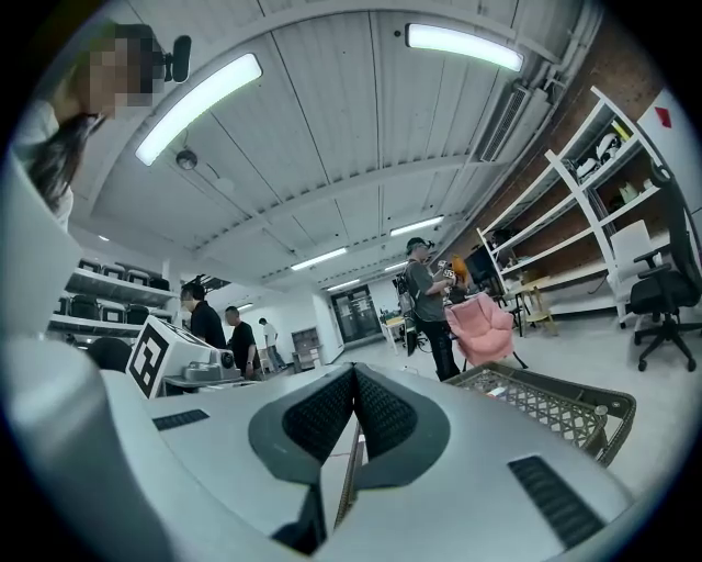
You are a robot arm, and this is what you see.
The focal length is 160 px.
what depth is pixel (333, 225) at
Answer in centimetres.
320.5cm
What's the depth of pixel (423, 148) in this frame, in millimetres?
1901mm
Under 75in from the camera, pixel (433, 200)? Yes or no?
No
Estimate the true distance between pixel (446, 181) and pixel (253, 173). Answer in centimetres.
326.8cm
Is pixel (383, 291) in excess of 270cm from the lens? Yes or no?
Yes
